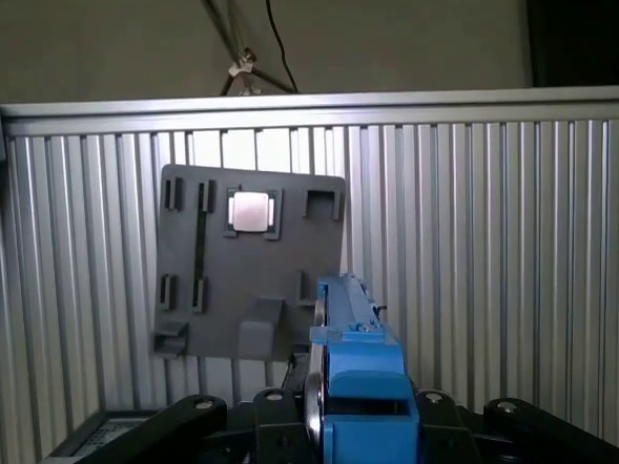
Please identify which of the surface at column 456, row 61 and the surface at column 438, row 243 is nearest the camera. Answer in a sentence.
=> The closer one is the surface at column 438, row 243.
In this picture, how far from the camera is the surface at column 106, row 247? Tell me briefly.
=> About 18.6 inches.
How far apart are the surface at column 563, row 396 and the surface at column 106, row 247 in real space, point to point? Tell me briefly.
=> approx 22.3 inches
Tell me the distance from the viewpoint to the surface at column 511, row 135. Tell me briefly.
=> Close to 18.5 inches.
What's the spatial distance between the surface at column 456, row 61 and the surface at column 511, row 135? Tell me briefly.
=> roughly 35.5 inches
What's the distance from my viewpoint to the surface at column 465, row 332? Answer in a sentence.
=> Its depth is about 18.8 inches.
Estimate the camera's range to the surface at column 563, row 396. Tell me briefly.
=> Looks like 19.0 inches.
